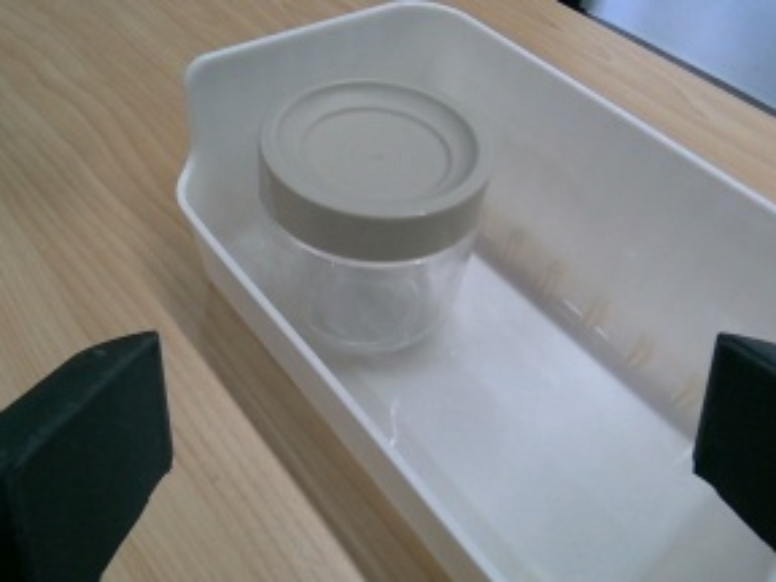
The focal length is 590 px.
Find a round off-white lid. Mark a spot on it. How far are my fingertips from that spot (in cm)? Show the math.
Where the fingertips would meet: at (425, 357), depth ≈ 11.2 cm
Round off-white lid: at (373, 152), depth ≈ 19.8 cm
Ahead = object depth − fingertip depth = 19.8 − 11.2 = 8.6 cm
Right of the fingertips ≈ -1.1 cm
Down from the fingertips ≈ -6.4 cm
Straight-line distance = √(ahead² + right² + down²) = √(8.6² + (-1.1)² + (-6.4)²) = 10.8 cm
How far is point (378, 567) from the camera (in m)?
0.199
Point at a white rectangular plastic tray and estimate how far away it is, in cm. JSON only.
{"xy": [515, 427], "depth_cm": 23.5}
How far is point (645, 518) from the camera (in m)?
0.216
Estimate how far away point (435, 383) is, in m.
0.244
